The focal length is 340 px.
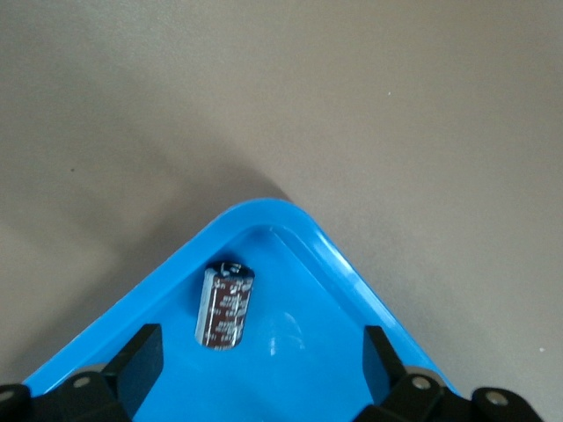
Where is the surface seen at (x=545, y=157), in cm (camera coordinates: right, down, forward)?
(17.8, -3.9, 23.0)

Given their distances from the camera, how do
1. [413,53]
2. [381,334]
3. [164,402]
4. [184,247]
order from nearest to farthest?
[381,334] → [184,247] → [413,53] → [164,402]

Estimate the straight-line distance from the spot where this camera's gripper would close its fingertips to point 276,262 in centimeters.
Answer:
6.6

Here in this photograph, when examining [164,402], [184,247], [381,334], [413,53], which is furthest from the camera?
[164,402]

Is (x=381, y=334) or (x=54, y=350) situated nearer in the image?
(x=381, y=334)

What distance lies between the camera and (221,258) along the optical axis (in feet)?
0.709

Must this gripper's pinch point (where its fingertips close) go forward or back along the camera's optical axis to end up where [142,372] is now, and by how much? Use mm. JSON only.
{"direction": "back", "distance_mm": 34}

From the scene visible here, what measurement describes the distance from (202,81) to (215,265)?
108 mm

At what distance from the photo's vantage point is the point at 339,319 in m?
0.236

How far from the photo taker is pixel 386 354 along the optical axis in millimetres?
122

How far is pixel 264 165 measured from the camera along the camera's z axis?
8.25 inches

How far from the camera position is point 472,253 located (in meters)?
0.240

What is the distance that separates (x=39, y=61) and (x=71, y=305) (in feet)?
0.475

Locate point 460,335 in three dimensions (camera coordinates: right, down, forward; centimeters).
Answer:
(13.2, 9.0, 25.3)

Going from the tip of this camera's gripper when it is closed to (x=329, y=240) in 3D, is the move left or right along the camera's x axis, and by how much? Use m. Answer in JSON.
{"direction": "right", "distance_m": 0.036}

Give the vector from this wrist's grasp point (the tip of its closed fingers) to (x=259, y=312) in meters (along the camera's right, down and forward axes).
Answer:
(-0.006, 0.003, 0.064)

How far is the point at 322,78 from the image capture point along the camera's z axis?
20.2cm

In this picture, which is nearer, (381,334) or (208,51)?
(381,334)

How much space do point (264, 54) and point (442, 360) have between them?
0.249 m

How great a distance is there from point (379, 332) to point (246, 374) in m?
0.134

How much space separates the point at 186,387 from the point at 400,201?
19.3 centimetres

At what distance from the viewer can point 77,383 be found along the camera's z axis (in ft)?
0.340

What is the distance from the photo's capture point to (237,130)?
20.3cm

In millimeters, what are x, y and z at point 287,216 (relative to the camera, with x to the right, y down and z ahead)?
(2, 1, 186)

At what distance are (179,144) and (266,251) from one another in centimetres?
8.5

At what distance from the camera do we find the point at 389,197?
0.732 ft

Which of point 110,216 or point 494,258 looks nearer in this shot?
point 110,216
